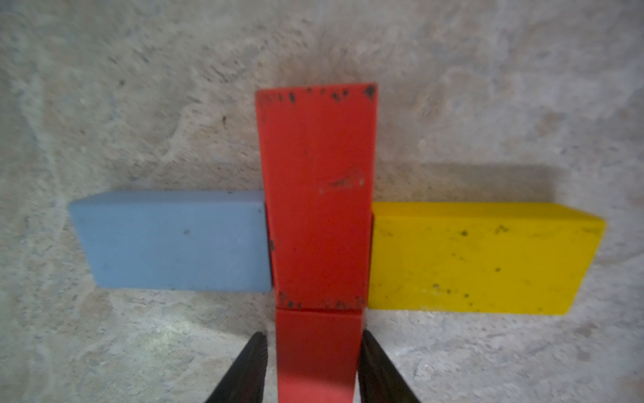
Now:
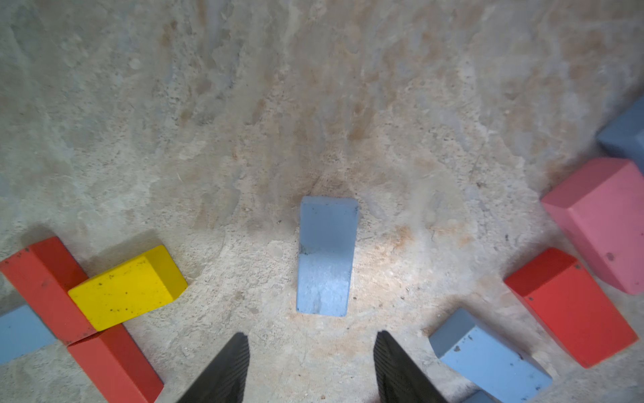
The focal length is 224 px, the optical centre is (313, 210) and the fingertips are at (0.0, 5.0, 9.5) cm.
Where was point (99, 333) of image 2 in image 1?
[362, 313]
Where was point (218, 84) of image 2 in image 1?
out of view
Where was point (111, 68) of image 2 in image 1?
out of view
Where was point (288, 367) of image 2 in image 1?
out of view
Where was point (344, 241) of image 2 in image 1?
out of view
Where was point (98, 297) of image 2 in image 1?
[435, 253]
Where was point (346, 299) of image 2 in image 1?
out of view
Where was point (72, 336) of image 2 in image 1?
[310, 298]
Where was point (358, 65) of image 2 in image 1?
out of view
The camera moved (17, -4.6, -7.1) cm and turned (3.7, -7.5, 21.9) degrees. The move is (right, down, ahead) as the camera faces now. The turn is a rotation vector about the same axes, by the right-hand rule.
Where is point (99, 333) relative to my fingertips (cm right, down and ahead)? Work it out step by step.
Same point in image 1: (362, 313)
Lens distortion: small
Without the rotation = (362, 313) rotated by (-3.7, 7.5, -21.9) degrees = (437, 303)
Parallax in x = 437 − 99 = 338 px
Pixels from centre = 437 − 313 = 124 px
Depth = (focal length × move right − pixels from centre × move ahead) / parallax = (224 × 17 − 124 × (-7.1)) / 338 = (3808 − (-880.4)) / 338 = 4688.4 / 338 = 13.9 cm
Right of the camera ≈ -13.3 cm
Down from the camera ≈ 7.1 cm
Offset = (right, down, depth) − fingertips = (-13.3, 7.1, 13.9) − (0.0, 5.0, 9.5) = (-13.3, 2.1, 4.4) cm
Between the fingers? no
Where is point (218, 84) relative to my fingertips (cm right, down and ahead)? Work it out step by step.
Same point in image 1: out of view, so can't triangulate
Depth by eye ≈ 10.3 cm
Right of the camera ≈ -4.3 cm
Down from the camera ≈ -5.4 cm
Offset = (right, down, depth) − fingertips = (-4.3, -5.4, 10.3) − (0.0, 5.0, 9.5) = (-4.3, -10.4, 0.8) cm
Between the fingers? no
